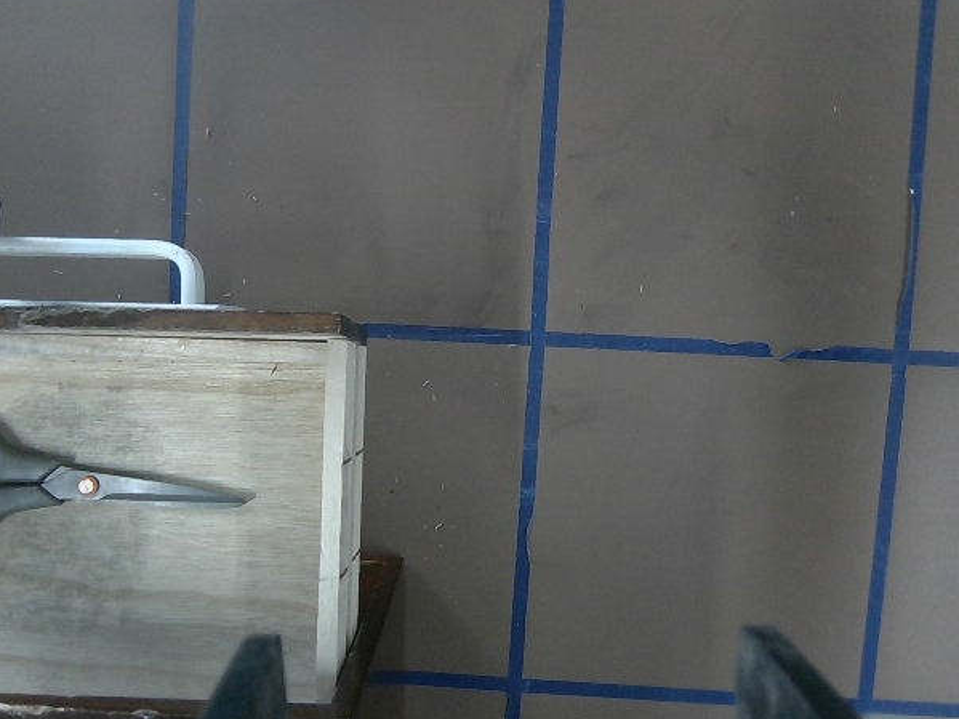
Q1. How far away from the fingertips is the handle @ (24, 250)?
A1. 12.9 in

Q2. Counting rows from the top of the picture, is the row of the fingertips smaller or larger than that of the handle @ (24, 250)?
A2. larger

